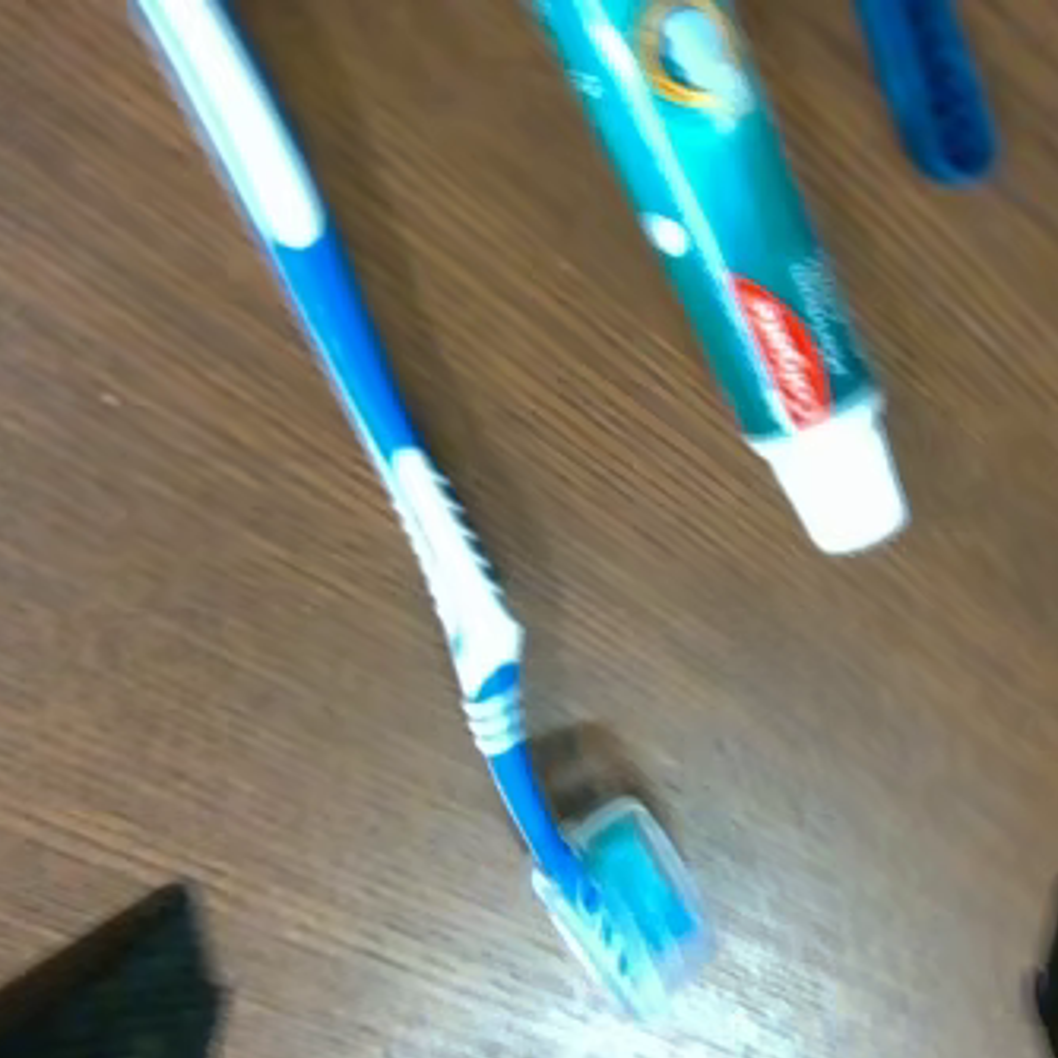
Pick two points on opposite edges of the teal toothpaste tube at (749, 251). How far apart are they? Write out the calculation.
True span: about 2.1 cm
Endpoints: (675, 287), (810, 223)
Apparent span = sqrt((810 - 675)^2 + (287 - 223)^2) = 149 px
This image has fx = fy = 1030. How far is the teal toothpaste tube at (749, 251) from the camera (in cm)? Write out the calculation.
Distance from the camera = focal length * true span / apparent span = 1030 * 2.1 / 149 = 14.5 cm
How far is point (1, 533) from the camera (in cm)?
14.8
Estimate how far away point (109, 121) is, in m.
0.138
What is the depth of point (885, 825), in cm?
20.6
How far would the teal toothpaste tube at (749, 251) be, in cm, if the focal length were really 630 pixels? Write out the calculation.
Distance from the camera = focal length * true span / apparent span = 630 * 2.1 / 149 = 8.9 cm
